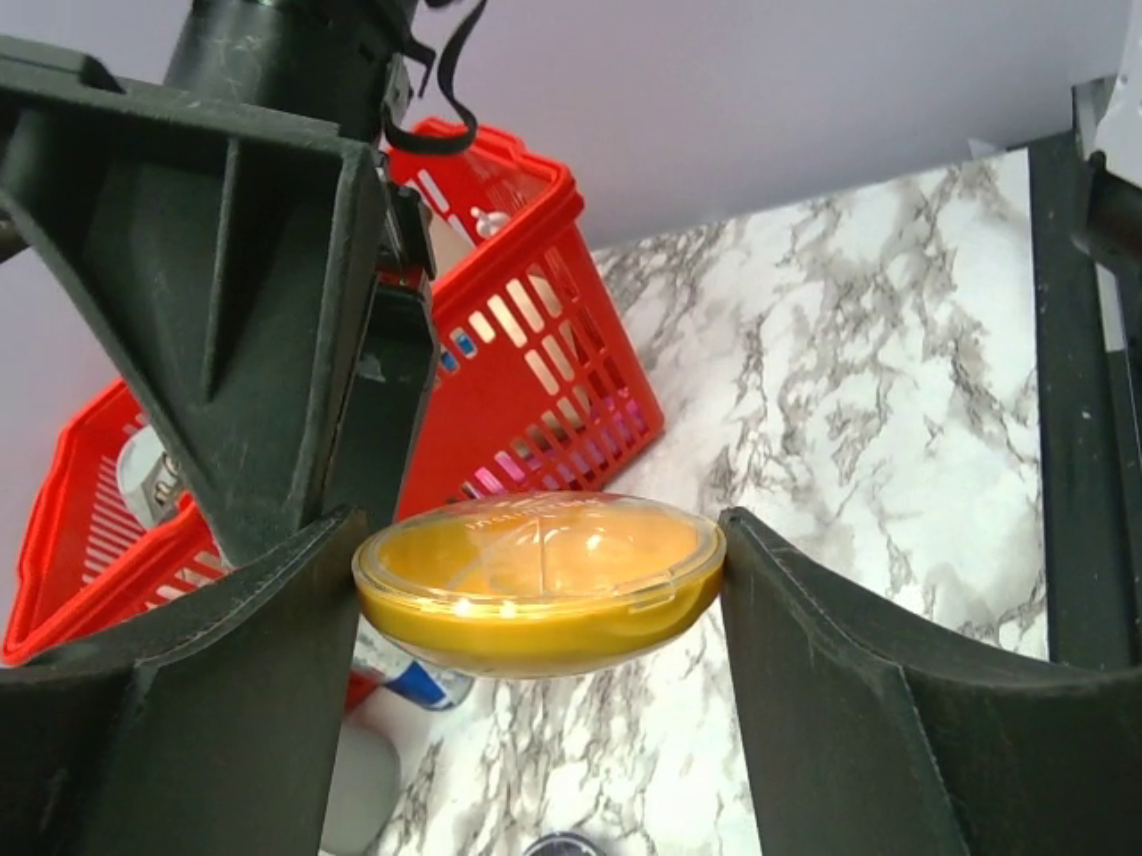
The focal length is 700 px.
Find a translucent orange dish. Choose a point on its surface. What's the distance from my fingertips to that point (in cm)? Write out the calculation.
Where the fingertips would meet: at (545, 524), depth ≈ 14.9 cm
Translucent orange dish: at (529, 610), depth ≈ 10.7 cm
Forward = object depth − fingertip depth = 10.7 − 14.9 = -4.2 cm
Right of the fingertips ≈ -0.1 cm
Down from the fingertips ≈ 0.8 cm
Straight-line distance = √(forward² + right² + down²) = √((-4.2)² + (-0.1)² + 0.8²) = 4.3 cm
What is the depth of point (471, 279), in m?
0.41
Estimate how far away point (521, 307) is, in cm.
47.7
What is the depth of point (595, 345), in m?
0.51
